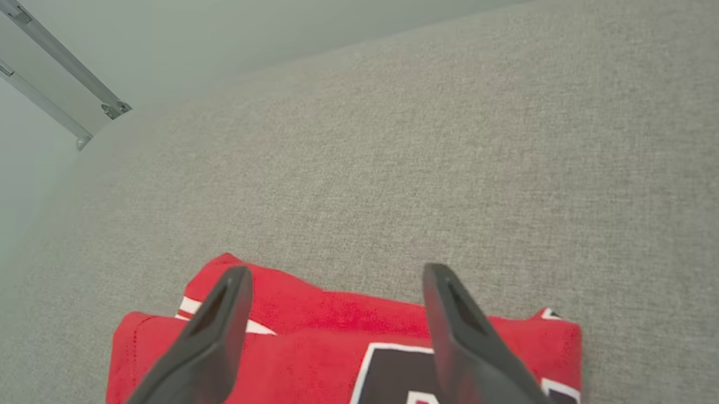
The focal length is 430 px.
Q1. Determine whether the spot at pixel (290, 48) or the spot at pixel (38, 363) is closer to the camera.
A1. Out of the spot at pixel (290, 48) and the spot at pixel (38, 363), closest to the camera is the spot at pixel (38, 363).

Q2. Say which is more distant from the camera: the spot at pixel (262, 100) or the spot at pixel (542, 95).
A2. Out of the spot at pixel (262, 100) and the spot at pixel (542, 95), the one further from the camera is the spot at pixel (262, 100).

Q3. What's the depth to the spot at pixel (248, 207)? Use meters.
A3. From where the picture was taken, the spot at pixel (248, 207) is about 0.284 m away.

